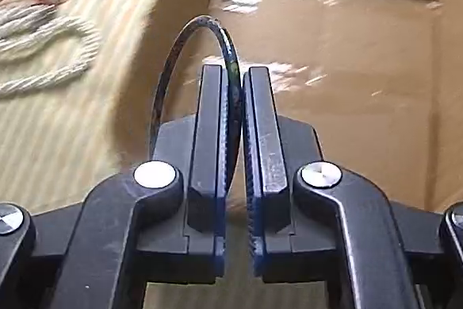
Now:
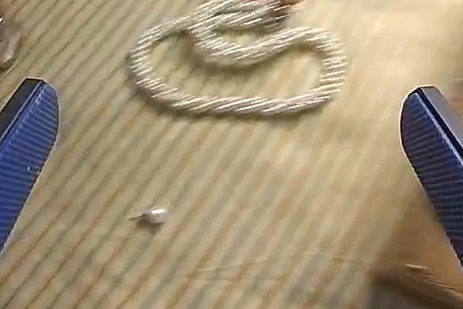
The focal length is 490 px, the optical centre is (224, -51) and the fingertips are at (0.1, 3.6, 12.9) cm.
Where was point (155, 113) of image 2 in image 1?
out of view
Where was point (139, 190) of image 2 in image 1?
out of view
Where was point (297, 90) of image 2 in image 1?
[64, 65]
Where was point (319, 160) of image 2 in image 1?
[86, 115]
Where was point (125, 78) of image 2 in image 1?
out of view
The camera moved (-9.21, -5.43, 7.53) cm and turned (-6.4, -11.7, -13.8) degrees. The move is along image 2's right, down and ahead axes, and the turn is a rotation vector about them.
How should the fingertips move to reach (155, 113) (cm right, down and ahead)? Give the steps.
Same point in image 1: out of view, so can't triangulate
Depth by eye: about 25.4 cm
Right of the camera: about -3.7 cm
Down from the camera: about 8.9 cm
From the fingertips = (right, down, depth) - fingertips = (-3.7, 8.9, 25.4) - (0.1, 3.6, 12.9) = (-3.8, 5.3, 12.5) cm
Between the fingers? no
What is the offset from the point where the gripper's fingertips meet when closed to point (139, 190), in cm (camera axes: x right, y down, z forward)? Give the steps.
Same point in image 1: out of view, so can't triangulate
Depth by eye: about 22.7 cm
Right of the camera: about -4.4 cm
Down from the camera: about 12.3 cm
From the fingertips = (right, down, depth) - fingertips = (-4.4, 12.3, 22.7) - (0.1, 3.6, 12.9) = (-4.5, 8.7, 9.8) cm
Between the fingers? no
